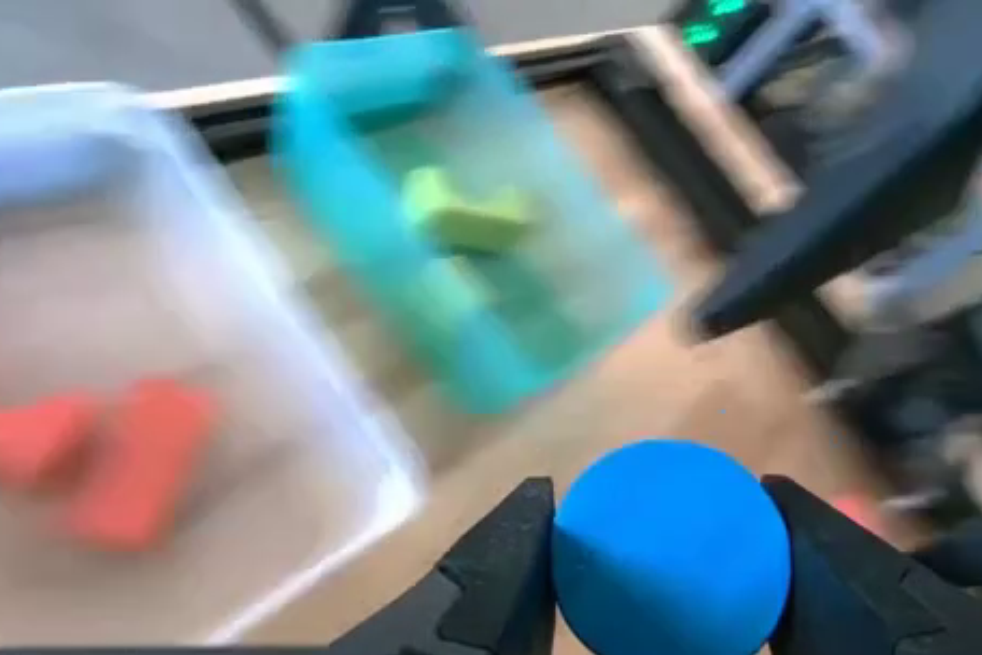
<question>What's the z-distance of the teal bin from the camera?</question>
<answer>~387 mm.</answer>
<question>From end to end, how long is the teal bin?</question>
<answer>~201 mm.</answer>
